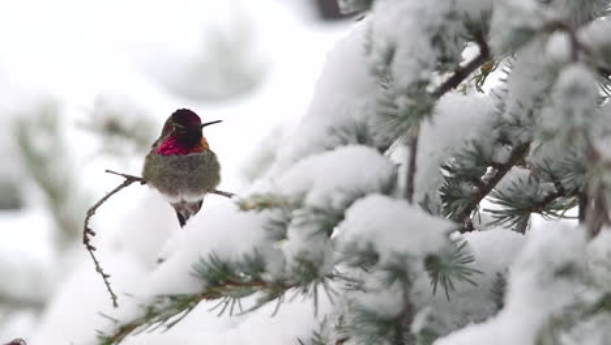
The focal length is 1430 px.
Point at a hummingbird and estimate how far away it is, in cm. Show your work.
Pixel: (183, 164)
Opposite edges: (182, 109), (183, 225)
Size in pixels = √((183 − 182)² + (225 − 109)²) = 116 px
Physical size ≈ 7.2 cm
Distance from the camera = focal length × physical size / size in pixels = 1430 × 7.2 / 116 = 88.8 cm
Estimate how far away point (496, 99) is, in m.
0.636
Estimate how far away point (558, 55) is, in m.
0.541
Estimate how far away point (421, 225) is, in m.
0.558
